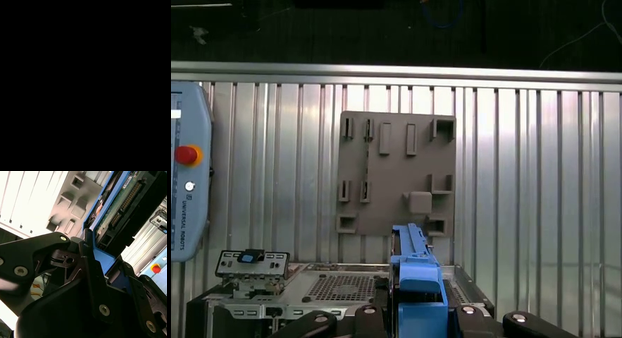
From the camera's viewpoint, the closer of the disk @ (118, 205) and the spot at pixel (164, 280) is the disk @ (118, 205).
From the lens, the spot at pixel (43, 262) is about 10.4 centimeters away.
Seen from the camera, the spot at pixel (20, 208) lies at a depth of 48.5 centimeters.
The distance between the lens and the spot at pixel (130, 248) is 53.9 centimeters.
The spot at pixel (80, 220) has a depth from the camera of 48.3 centimeters.
The distance from the camera to the spot at pixel (164, 235) comes out to 50.1 centimeters.
